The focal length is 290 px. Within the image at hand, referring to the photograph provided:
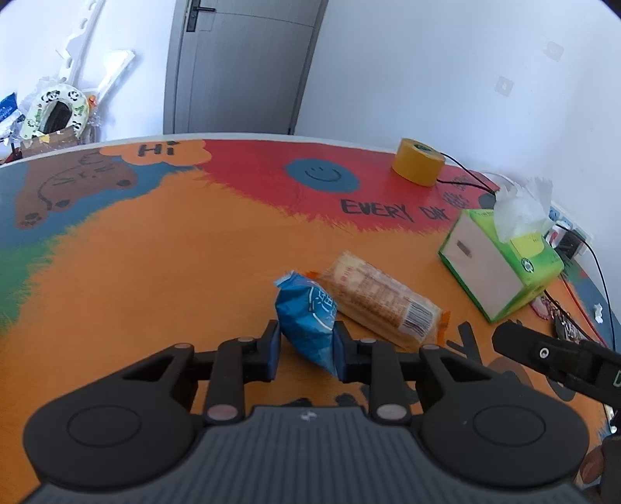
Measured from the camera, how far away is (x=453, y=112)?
2.351 feet

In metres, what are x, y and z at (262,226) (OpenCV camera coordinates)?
(-0.039, -0.030, 0.247)

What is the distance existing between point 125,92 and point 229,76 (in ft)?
2.053

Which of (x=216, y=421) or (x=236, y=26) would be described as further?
(x=236, y=26)

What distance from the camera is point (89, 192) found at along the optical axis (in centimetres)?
22.8

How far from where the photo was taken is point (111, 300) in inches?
6.16

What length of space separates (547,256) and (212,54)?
173.7 cm

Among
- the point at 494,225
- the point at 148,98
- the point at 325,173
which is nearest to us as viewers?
the point at 494,225

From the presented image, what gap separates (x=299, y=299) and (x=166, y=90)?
5.638 ft

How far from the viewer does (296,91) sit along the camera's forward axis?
5.287ft

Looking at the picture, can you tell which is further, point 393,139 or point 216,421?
point 393,139

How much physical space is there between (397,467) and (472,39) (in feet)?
3.239

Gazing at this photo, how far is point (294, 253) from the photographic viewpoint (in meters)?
0.231

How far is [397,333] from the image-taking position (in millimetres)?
172

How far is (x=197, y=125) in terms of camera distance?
153.8 cm

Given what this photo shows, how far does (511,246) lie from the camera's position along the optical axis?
0.204 m

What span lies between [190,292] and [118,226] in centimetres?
10.0

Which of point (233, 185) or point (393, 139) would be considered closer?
point (233, 185)

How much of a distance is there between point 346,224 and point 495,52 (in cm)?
76.3

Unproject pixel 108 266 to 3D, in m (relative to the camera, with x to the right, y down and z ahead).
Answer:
(-0.145, 0.005, 0.174)

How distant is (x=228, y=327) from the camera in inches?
6.62

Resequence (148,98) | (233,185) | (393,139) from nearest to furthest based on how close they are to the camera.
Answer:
(233,185)
(393,139)
(148,98)

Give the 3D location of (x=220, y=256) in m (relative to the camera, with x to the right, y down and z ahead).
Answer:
(-0.066, -0.003, 0.210)
